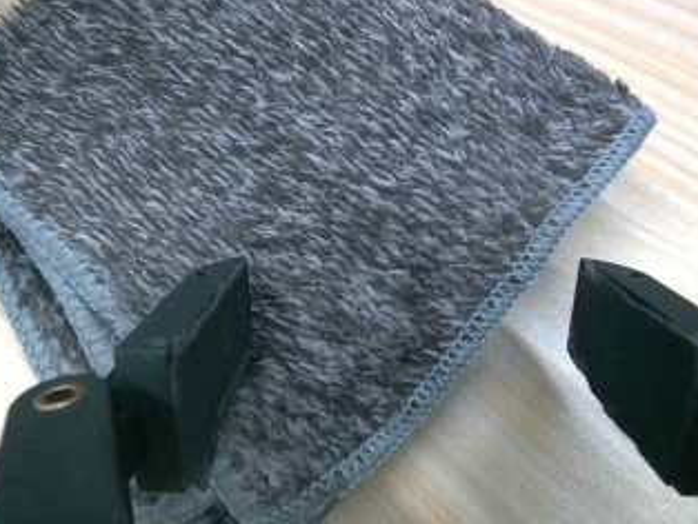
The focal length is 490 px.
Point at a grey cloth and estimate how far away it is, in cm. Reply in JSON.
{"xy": [361, 138], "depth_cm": 11.0}
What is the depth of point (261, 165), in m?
0.110
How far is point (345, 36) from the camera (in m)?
0.118
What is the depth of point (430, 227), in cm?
9.9
